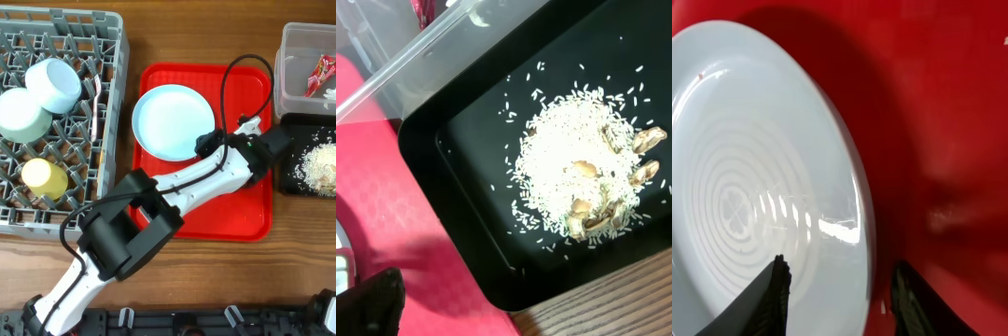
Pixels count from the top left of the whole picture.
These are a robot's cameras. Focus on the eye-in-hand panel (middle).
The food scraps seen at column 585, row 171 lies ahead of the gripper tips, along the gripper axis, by 15.4 cm.
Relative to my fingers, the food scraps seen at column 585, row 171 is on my right.
